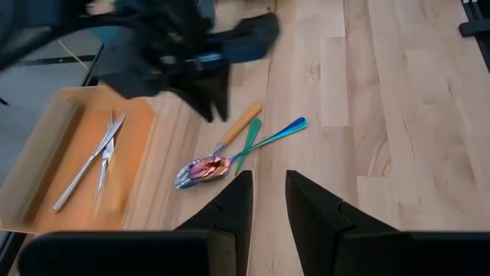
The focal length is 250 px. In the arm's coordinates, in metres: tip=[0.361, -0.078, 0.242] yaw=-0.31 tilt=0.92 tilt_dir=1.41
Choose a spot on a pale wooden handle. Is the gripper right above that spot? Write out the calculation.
Pale wooden handle: pixel (254, 108)
Spot straight below the gripper: (293, 255)
Offset right in the picture ≈ -0.043 m
Offset up in the picture ≈ 0.231 m
Picture right, in the arm's axes = (cos(yaw), sin(yaw)) = (cos(-0.31), sin(-0.31)) = (0.952, -0.305)
Picture up, in the arm's axes = (-sin(yaw), cos(yaw)) = (0.305, 0.952)
Move = offset right × picture right + offset up × picture up = -0.043 × (0.952, -0.305) + 0.231 × (0.305, 0.952) = (0.030, 0.233) m
Target = tip + move = (0.361, -0.078) + (0.030, 0.233) = (0.391, 0.155) m
Distance to move = √(0.030² + 0.233²) = 0.235 m
Lined up (within 0.02 m)? 0.235 ≥ 0.02, so no
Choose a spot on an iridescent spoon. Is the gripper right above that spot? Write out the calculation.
Iridescent spoon: pixel (210, 169)
Spot straight below the gripper: (293, 255)
Offset right in the picture ≈ -0.111 m
Offset up in the picture ≈ 0.119 m
Picture right, in the arm's axes = (cos(yaw), sin(yaw)) = (cos(-0.31), sin(-0.31)) = (0.952, -0.305)
Picture up, in the arm's axes = (-sin(yaw), cos(yaw)) = (0.305, 0.952)
Move = offset right × picture right + offset up × picture up = -0.111 × (0.952, -0.305) + 0.119 × (0.305, 0.952) = (-0.069, 0.147) m
Target = tip + move = (0.361, -0.078) + (-0.069, 0.147) = (0.292, 0.069) m
Distance to move = √((-0.069)² + 0.147²) = 0.162 m
Lined up (within 0.02 m)? 0.162 ≥ 0.02, so no
